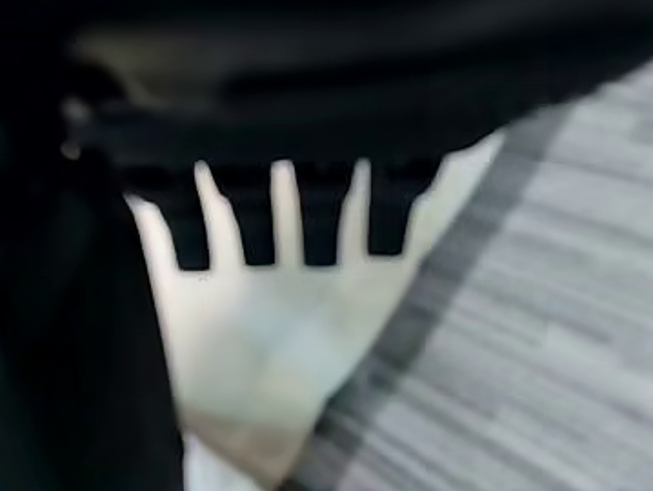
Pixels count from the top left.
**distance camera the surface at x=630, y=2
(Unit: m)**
0.063

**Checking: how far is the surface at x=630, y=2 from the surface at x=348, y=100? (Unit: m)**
0.032

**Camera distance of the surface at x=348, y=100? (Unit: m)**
0.068

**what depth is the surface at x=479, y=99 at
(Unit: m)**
0.071

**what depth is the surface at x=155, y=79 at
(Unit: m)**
0.064

